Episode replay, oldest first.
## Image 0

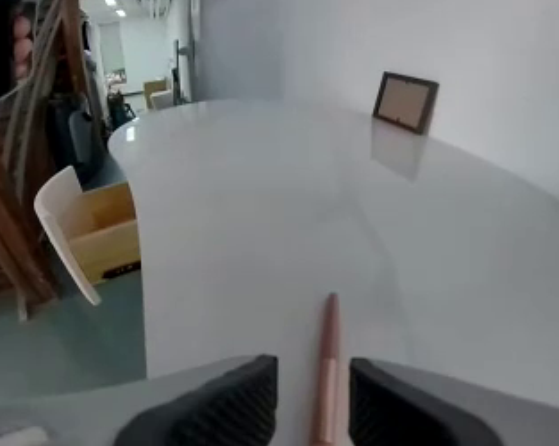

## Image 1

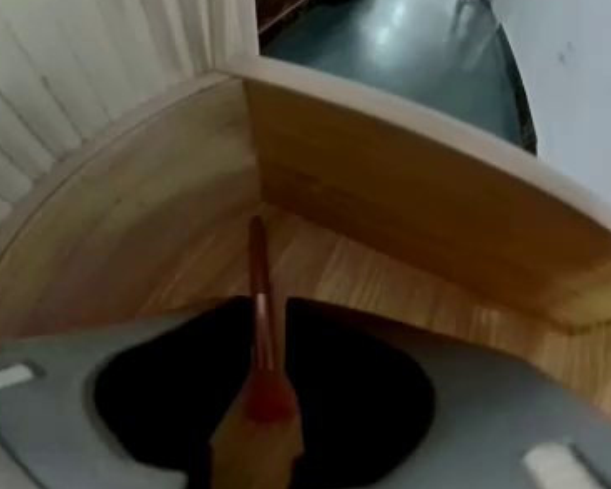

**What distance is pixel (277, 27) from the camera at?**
Roughly 102.3 centimetres.

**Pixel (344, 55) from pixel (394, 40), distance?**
Roughly 44.0 centimetres.

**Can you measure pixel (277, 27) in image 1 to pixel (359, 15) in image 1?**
Around 69.6 centimetres, point to point.

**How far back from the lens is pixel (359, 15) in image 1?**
Roughly 126.2 centimetres from the viewpoint.

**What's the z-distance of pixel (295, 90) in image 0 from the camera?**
103.7 centimetres from the camera.

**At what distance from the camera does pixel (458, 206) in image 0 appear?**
Somewhere near 28.5 centimetres.

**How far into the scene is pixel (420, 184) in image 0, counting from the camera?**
The depth is 33.0 centimetres.

